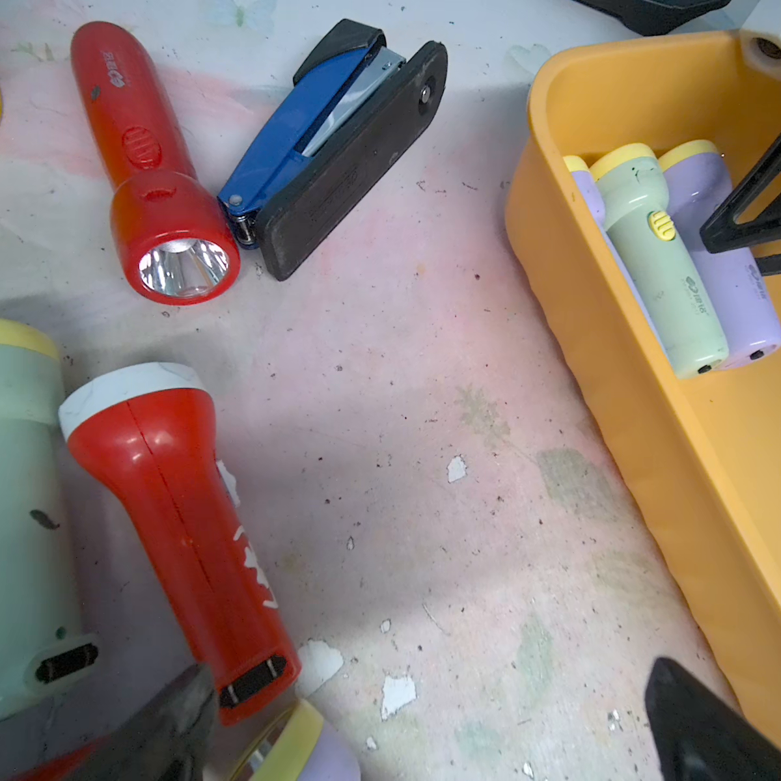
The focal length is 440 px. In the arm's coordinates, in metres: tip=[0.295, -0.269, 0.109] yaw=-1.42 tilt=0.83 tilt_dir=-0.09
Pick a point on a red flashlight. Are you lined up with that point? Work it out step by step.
Red flashlight: at (184, 527)
Going straight down, the gripper lands at: (371, 623)
Gap right in the image ≈ -0.069 m
Gap up in the image ≈ 0.033 m
Image right, in the arm's axes = (cos(yaw), sin(yaw)) = (cos(-1.42), sin(-1.42)) = (0.150, -0.989)
Image up, in the arm's axes = (-sin(yaw), cos(yaw)) = (0.989, 0.150)
Move = gap right × image right + gap up × image up = -0.069 × (0.150, -0.989) + 0.033 × (0.989, 0.150) = (0.022, 0.073) m
Goal = tip + move = (0.295, -0.269) + (0.022, 0.073) = (0.317, -0.196) m
Length of the move = √(0.022² + 0.073²) = 0.076 m
Lined up (within 0.02 m)? 0.076 ≥ 0.02, so no
